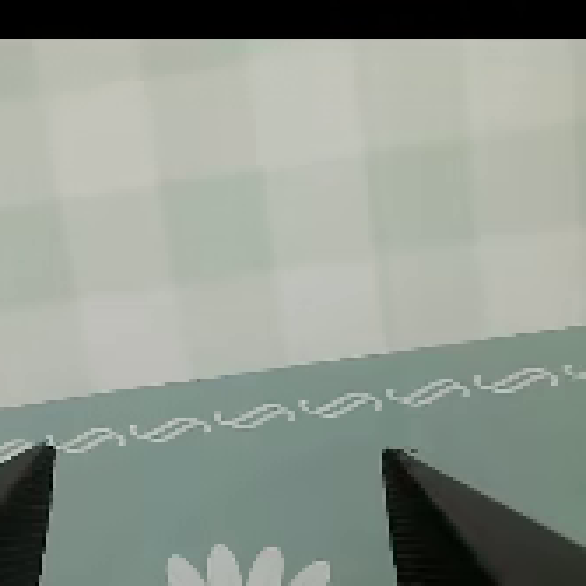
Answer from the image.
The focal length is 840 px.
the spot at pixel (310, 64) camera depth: 31.5 centimetres.
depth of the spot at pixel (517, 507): 34.4 centimetres.
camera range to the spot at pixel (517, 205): 32.7 centimetres.
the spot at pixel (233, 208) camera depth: 32.2 centimetres.
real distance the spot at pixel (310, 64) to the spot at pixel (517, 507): 19.2 centimetres.
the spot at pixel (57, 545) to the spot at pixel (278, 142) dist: 18.6 centimetres.
